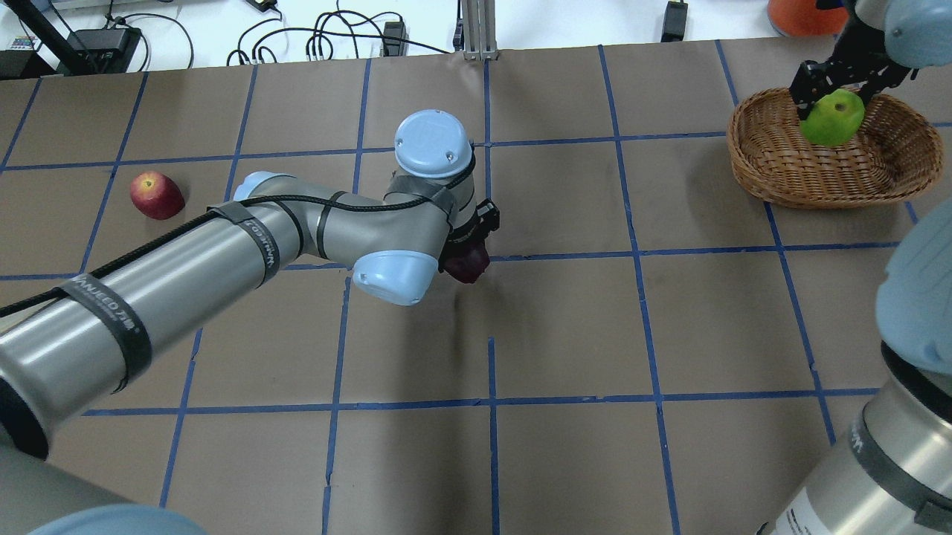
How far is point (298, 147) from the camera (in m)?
1.003
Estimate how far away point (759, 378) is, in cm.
77.7
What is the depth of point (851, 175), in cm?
89.5
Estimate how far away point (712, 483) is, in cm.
72.3
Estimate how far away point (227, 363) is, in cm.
83.2
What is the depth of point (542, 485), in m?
0.731
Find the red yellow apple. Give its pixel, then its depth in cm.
(157, 196), 90.8 cm
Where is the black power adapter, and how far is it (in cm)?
(675, 18), 115.8 cm
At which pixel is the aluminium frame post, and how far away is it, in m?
(480, 39), 1.022 m
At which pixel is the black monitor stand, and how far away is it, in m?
(96, 50), 1.227 m
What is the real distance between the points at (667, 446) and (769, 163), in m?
0.526
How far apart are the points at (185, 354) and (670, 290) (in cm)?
79.2
